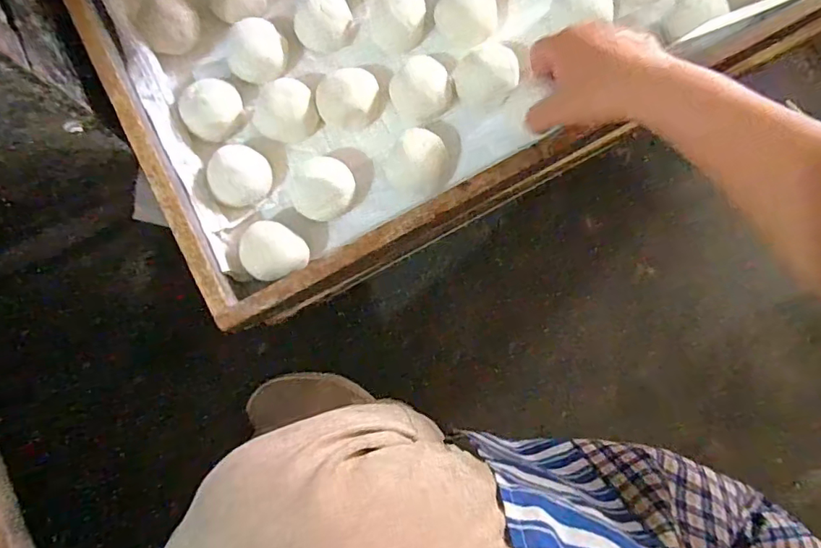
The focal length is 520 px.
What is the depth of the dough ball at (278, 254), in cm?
44.2
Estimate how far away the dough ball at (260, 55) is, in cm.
47.3
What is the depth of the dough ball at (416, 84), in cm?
46.5
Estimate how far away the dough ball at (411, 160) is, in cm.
45.3
